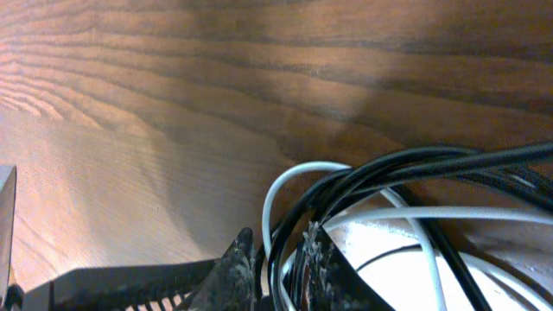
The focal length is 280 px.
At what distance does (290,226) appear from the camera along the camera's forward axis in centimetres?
11.2

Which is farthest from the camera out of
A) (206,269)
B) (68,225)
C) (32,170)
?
(32,170)

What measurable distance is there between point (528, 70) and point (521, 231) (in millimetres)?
43

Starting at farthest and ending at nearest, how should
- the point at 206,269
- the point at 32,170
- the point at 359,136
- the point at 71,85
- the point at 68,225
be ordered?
the point at 32,170, the point at 68,225, the point at 71,85, the point at 206,269, the point at 359,136

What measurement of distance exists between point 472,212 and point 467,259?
1.6 cm

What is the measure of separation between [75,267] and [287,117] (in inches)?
14.50

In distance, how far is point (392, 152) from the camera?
0.089 meters

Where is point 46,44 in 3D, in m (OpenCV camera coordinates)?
(-0.198, -0.096, 0.242)

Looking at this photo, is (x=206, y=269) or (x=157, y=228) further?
(x=157, y=228)

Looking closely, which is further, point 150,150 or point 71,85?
point 71,85

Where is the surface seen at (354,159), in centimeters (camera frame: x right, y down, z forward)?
(2.9, 0.2, 9.9)

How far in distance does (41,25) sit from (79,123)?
0.091 m

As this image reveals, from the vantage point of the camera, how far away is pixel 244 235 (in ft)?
0.288

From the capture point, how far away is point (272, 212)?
0.127 m

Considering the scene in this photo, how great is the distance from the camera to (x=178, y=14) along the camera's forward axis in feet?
0.445

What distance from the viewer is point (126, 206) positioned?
0.713 feet

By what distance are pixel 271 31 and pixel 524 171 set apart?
91 millimetres

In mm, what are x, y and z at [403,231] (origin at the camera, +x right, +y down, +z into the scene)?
(43, 26, 94)

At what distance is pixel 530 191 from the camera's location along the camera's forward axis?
0.072 metres

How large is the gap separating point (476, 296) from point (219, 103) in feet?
0.393

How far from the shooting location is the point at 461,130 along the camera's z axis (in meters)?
0.079

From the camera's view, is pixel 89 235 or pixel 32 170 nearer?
pixel 89 235

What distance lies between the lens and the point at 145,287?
0.116m
